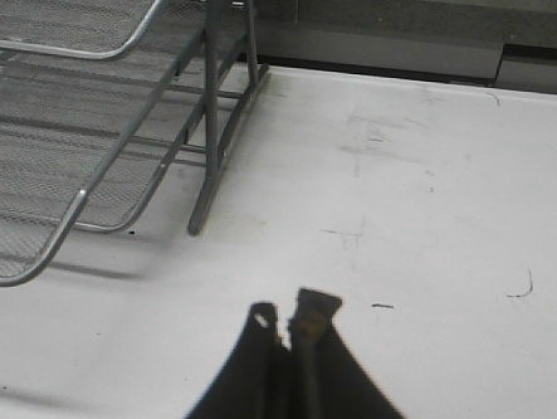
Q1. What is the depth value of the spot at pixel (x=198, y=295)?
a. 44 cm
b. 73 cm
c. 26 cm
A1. a.

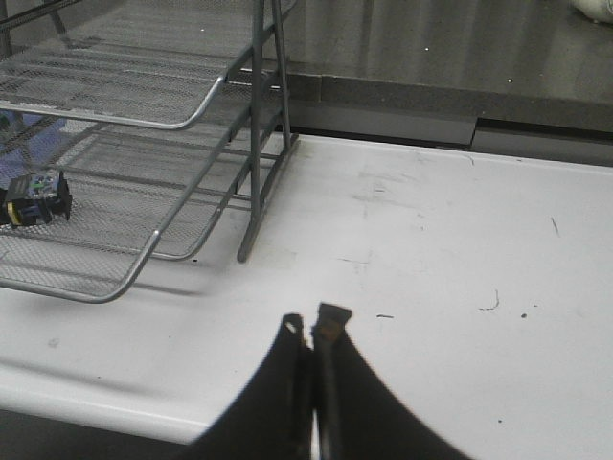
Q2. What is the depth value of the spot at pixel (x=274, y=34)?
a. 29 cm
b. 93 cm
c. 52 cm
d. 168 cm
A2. c.

